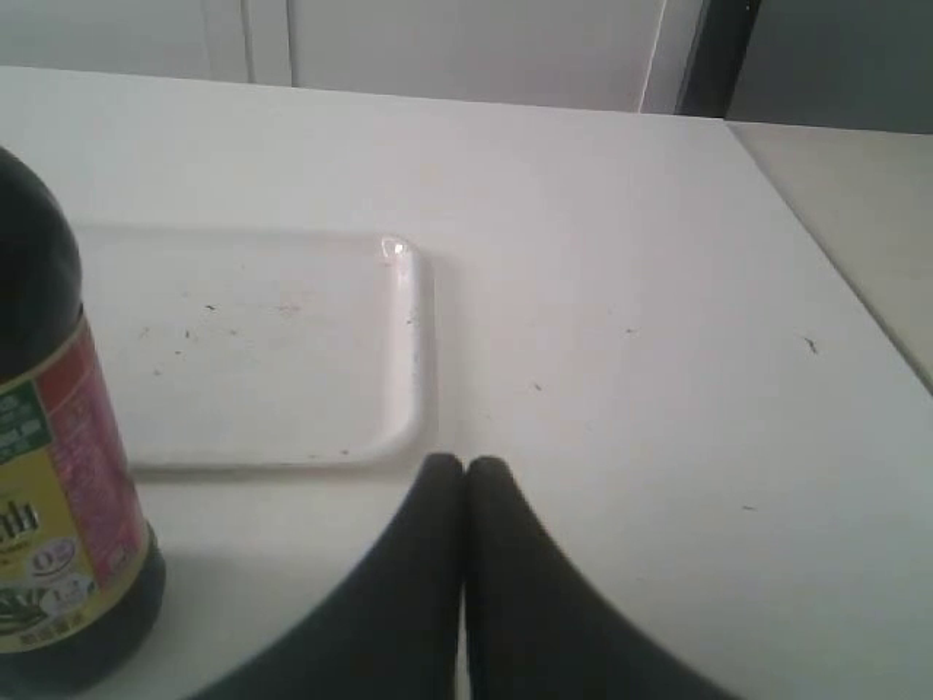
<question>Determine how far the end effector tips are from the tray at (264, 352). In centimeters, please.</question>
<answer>The tray at (264, 352) is 27.7 cm away.</answer>
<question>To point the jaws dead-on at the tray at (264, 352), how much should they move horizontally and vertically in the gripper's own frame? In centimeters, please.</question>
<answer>Shift 10.1 cm to the left and 7.5 cm down.</answer>
